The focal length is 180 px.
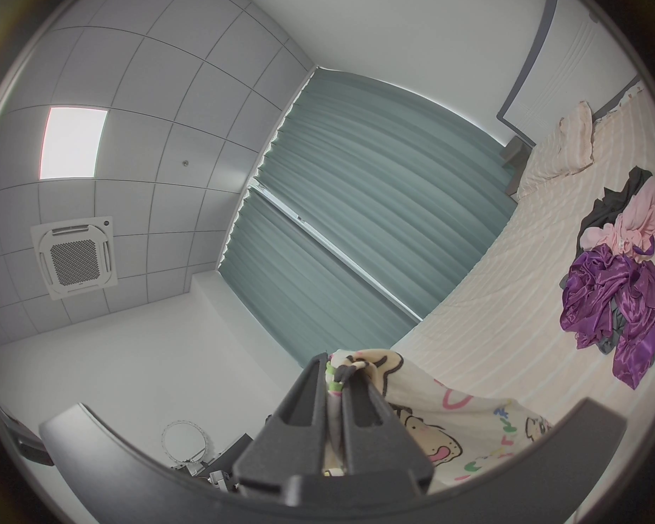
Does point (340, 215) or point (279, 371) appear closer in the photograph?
point (340, 215)

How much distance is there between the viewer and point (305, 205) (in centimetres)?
192.0

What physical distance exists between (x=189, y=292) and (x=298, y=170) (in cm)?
256.7

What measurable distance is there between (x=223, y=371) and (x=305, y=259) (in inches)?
71.50

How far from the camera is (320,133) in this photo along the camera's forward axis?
1.720m

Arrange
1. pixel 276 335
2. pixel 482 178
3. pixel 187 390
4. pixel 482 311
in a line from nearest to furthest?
pixel 482 311, pixel 482 178, pixel 187 390, pixel 276 335

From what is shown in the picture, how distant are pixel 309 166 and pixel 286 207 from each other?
527 mm

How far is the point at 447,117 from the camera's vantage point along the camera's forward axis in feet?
3.887

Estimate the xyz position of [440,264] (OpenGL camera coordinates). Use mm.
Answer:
(988, -19, -1444)

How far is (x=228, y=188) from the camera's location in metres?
2.051

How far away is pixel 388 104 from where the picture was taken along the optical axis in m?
1.374

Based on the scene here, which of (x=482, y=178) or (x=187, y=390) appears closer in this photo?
(x=482, y=178)

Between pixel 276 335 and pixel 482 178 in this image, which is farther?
pixel 276 335

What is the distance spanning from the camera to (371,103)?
143.5 centimetres

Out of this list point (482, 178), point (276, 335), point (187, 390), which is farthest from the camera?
point (276, 335)

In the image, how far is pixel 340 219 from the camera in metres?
1.782

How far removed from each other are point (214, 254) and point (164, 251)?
826 mm

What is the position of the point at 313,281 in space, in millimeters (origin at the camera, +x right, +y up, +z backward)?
(-159, -212, -2019)

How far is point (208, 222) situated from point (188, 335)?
157.3 cm

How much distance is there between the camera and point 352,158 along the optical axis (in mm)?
1630

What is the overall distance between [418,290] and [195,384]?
8.834ft

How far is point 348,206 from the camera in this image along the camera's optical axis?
1725 mm

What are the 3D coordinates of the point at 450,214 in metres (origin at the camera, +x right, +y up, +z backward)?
(1.054, 0.406, -1.350)
